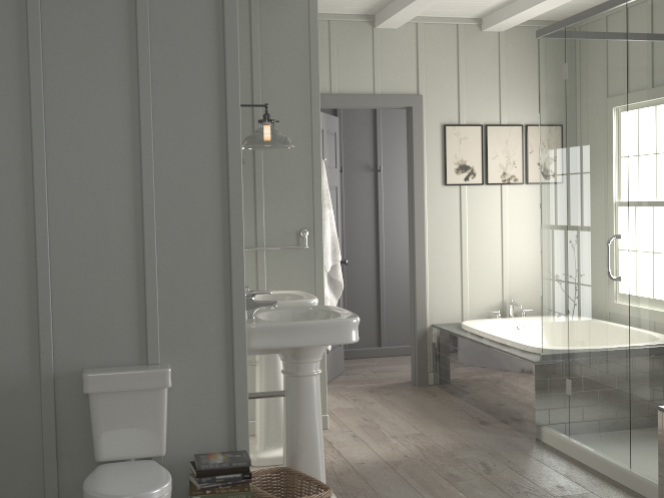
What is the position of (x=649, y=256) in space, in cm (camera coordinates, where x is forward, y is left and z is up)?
(407, -146, -3)

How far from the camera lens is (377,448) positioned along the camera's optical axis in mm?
5052

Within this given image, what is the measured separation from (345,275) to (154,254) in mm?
4512

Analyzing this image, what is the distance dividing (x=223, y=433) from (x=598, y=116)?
2.43 metres

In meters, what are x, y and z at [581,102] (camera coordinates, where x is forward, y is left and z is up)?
(4.60, -1.30, 0.76)

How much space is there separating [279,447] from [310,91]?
2.12 m

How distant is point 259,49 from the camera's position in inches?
208

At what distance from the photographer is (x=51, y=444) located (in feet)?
11.2

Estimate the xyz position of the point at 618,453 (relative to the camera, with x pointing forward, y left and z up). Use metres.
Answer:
(4.38, -1.42, -1.01)

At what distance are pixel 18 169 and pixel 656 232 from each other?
275cm

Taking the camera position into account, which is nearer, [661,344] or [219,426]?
[219,426]

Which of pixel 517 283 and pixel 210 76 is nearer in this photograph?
pixel 210 76

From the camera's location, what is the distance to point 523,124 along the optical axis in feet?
22.4

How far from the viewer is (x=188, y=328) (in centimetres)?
352

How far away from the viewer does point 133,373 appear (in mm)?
3348

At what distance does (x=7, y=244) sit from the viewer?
3342 mm

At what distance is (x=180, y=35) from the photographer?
3.46 metres

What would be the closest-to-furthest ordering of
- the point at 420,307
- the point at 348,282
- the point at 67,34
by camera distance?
the point at 67,34 → the point at 420,307 → the point at 348,282

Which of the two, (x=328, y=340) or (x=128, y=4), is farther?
(x=328, y=340)

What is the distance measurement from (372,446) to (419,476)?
0.62 meters

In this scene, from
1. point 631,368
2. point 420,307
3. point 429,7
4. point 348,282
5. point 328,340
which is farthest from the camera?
point 348,282

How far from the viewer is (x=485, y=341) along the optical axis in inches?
232

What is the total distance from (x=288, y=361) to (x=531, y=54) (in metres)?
3.90
